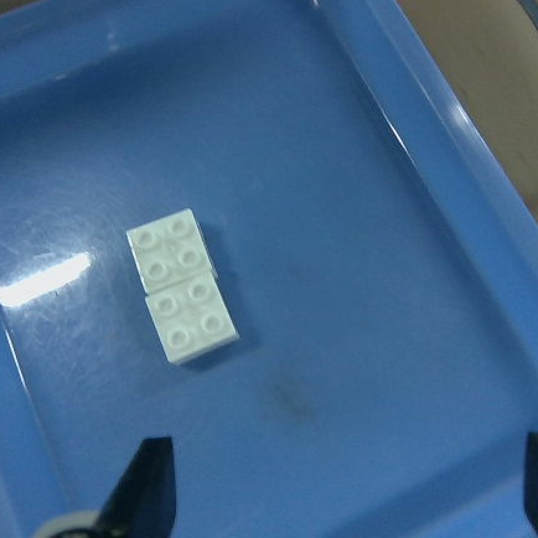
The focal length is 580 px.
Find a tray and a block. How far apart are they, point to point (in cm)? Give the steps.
Tray: pixel (247, 84), depth ≈ 31.3 cm
Block: pixel (190, 314), depth ≈ 25.9 cm
Offset across the image ≈ 11.9 cm
Depth offset = 31.3 - 25.9 = 5.4 cm
Straight-line distance = sqrt(offset across the image^2 + depth offset^2) = sqrt(11.9^2 + 5.4^2) = 13.1 cm
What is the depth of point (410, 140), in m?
0.298
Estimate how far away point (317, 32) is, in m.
0.323
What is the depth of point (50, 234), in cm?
28.8
